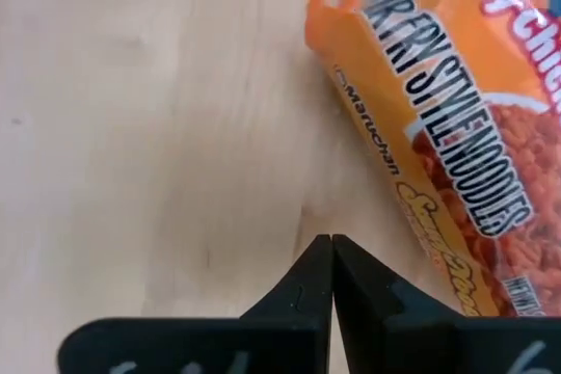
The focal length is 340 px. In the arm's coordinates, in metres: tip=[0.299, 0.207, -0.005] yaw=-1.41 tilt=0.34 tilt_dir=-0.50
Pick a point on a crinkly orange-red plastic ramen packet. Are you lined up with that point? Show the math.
Crinkly orange-red plastic ramen packet: at (486, 84)
Going straight down, the gripper lands at: (329, 240)
Gap right in the image ≈ 0.035 m
Gap up in the image ≈ 0.048 m
Image right, in the arm's axes = (cos(yaw), sin(yaw)) = (cos(-1.41), sin(-1.41)) = (0.160, -0.987)
Image up, in the arm's axes = (-sin(yaw), cos(yaw)) = (0.987, 0.160)
Move = gap right · image right + gap up · image up = 0.035 · (0.160, -0.987) + 0.048 · (0.987, 0.160) = (0.053, -0.027) m
New position = tip + move = (0.299, 0.207) + (0.053, -0.027) = (0.352, 0.180) m
Length of the move = √(0.053² + (-0.027)²) = 0.059 m
Lined up (within 0.02 m)? 0.059 ≥ 0.02, so no
